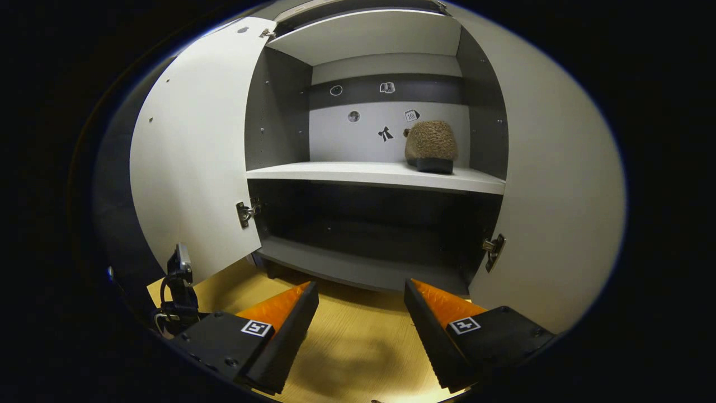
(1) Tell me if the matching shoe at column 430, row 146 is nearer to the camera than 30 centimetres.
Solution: yep
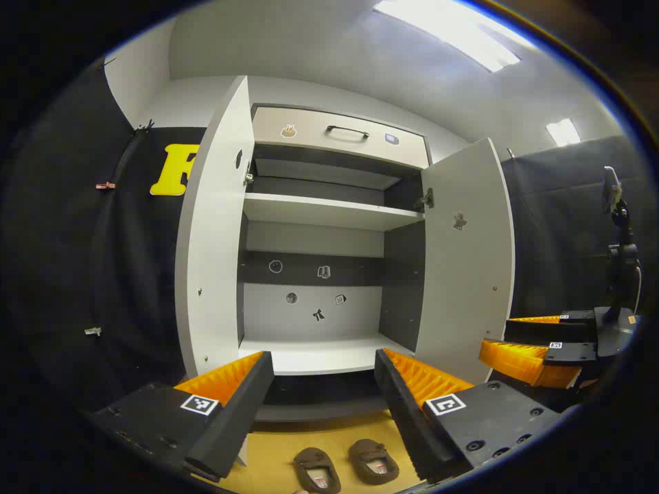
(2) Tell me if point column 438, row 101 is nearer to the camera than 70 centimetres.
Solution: nope
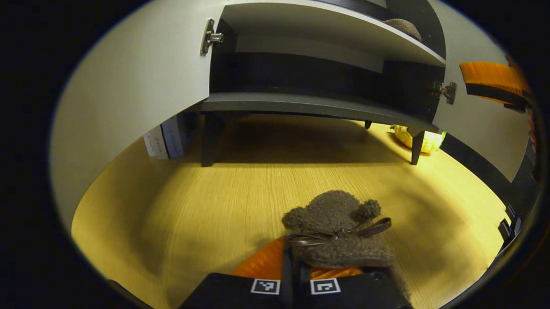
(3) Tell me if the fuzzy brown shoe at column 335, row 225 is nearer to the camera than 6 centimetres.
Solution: nope
